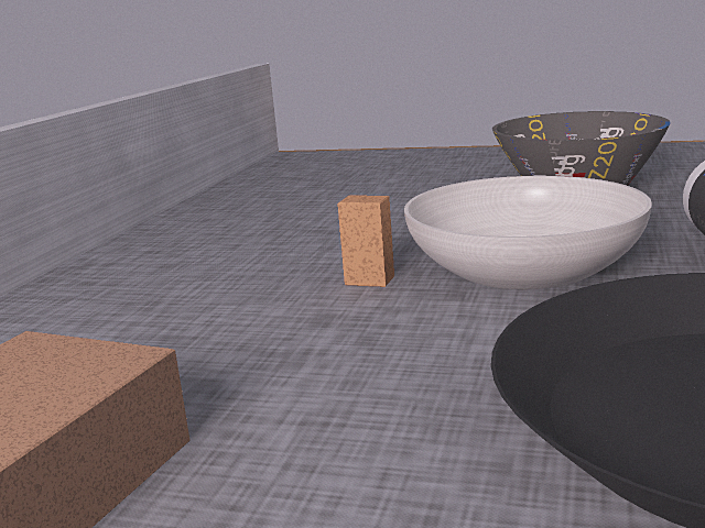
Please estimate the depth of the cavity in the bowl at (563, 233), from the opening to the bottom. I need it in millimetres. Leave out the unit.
44
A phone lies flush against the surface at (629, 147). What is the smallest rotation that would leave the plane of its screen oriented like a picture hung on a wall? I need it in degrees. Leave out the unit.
27
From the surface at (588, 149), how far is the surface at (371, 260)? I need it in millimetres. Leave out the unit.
253
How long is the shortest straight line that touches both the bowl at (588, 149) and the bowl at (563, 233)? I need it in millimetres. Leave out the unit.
67
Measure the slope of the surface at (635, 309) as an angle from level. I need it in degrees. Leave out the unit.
46
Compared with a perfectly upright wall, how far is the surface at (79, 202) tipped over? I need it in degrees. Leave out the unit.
0
